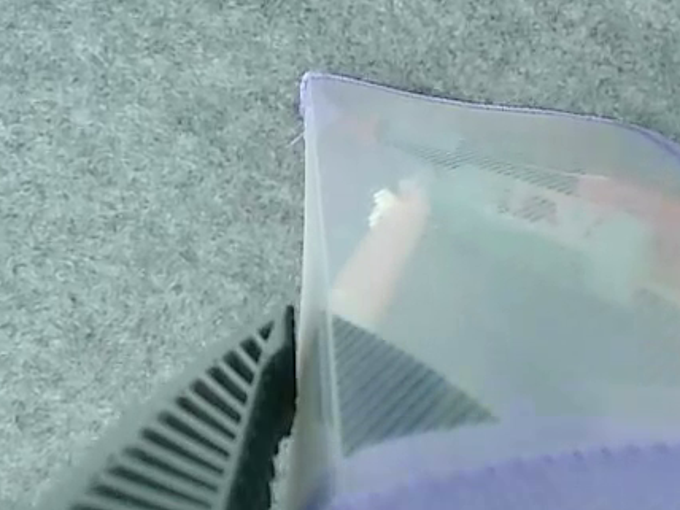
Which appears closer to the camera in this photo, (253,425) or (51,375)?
(253,425)

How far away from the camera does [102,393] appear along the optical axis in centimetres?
25.9

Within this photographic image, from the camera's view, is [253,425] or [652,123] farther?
[652,123]

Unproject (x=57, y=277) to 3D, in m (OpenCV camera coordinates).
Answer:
(-0.100, 0.008, 0.259)

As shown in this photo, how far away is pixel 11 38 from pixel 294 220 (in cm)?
12.0

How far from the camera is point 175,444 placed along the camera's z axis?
0.321ft

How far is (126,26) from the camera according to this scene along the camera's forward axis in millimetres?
260

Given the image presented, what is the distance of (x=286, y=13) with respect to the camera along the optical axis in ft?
0.862

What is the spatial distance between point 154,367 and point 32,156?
8.7cm

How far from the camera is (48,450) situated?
25.8 cm

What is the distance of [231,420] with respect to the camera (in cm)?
10.4

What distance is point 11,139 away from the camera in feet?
0.846

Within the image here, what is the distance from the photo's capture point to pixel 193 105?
261 mm

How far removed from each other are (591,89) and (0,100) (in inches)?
8.53

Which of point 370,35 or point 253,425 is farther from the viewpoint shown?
point 370,35

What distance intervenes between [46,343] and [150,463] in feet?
0.597

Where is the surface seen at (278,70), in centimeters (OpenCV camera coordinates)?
(-2.3, -6.8, 26.3)

